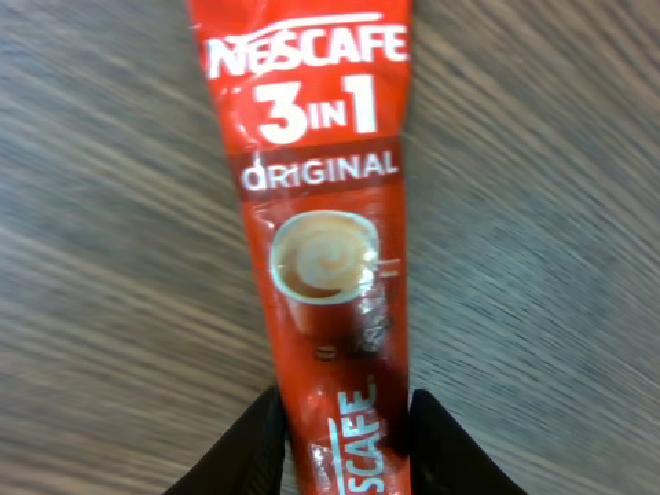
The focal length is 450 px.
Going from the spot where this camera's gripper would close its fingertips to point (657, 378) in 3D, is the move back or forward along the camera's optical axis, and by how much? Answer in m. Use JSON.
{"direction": "forward", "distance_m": 0.020}

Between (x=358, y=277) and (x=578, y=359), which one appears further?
(x=578, y=359)

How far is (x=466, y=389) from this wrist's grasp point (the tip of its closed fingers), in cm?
3.1

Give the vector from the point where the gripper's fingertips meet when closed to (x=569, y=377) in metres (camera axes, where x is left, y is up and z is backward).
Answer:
(-0.057, 0.002, -0.015)

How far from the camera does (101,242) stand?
7.9cm

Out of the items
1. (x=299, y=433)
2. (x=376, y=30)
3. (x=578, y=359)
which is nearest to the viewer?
(x=376, y=30)

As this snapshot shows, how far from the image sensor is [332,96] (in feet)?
0.219

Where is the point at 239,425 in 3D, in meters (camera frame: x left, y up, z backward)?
(0.015, -0.030, -0.075)

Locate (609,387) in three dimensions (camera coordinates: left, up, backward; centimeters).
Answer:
(-7.3, -3.6, -11.3)

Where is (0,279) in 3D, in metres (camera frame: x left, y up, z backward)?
(0.057, -0.006, -0.079)

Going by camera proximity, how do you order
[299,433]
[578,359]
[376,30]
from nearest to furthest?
1. [376,30]
2. [299,433]
3. [578,359]

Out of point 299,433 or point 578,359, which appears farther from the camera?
point 578,359

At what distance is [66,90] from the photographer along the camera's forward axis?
71 millimetres

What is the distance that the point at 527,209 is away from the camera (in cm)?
9.1

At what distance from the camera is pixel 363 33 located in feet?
0.216

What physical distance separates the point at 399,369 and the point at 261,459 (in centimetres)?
2.9

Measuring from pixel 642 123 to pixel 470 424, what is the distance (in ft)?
0.256

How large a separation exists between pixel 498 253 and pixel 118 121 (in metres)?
0.076

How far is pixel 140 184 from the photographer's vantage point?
0.254 feet

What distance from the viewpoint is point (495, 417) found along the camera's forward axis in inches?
4.31

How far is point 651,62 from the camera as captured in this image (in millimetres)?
84

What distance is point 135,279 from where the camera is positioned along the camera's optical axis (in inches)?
3.26

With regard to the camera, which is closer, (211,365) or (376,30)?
(376,30)

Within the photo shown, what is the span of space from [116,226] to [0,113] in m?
0.024

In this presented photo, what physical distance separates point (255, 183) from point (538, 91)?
5.6 centimetres

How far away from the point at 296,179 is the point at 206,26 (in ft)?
0.083

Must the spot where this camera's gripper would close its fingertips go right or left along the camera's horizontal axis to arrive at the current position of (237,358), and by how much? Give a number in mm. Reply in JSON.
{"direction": "left", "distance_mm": 22}
